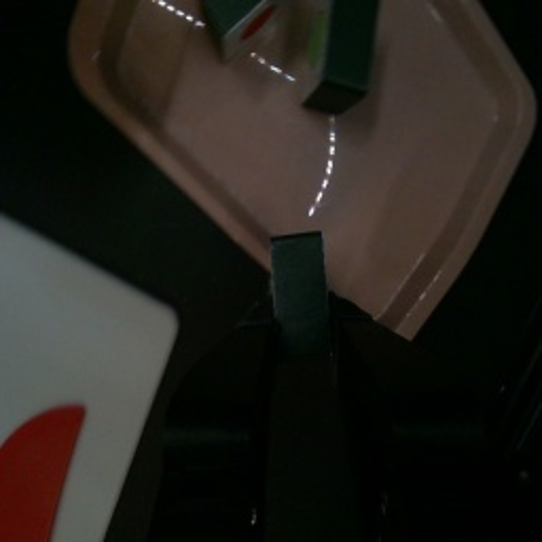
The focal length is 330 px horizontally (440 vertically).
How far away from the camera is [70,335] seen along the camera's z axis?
17.5 cm

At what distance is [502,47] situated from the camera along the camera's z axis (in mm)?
187

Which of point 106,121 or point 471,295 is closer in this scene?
point 106,121

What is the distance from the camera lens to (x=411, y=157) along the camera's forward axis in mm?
194

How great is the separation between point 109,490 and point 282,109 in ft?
0.635

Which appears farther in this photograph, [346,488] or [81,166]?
[346,488]

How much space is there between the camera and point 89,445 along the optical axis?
0.189m

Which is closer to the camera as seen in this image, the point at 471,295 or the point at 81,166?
the point at 81,166

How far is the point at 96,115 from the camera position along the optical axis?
0.160 meters

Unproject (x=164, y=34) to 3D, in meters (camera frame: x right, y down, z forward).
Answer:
(-0.053, -0.087, 0.160)

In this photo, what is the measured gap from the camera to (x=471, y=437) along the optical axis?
7.0 cm

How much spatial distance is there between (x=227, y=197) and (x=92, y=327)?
3.52 inches

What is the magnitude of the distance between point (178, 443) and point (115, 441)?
14.8 centimetres

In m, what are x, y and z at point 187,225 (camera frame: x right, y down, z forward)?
(-0.046, -0.019, 0.177)

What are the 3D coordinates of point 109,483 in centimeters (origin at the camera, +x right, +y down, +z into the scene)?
(-9.8, 9.4, 19.5)

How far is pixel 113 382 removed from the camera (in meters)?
0.184

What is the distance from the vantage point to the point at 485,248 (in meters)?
0.217

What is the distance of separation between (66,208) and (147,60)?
0.225 feet

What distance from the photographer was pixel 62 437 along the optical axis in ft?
0.608

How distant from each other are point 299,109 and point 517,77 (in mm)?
131

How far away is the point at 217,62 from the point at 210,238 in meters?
0.067
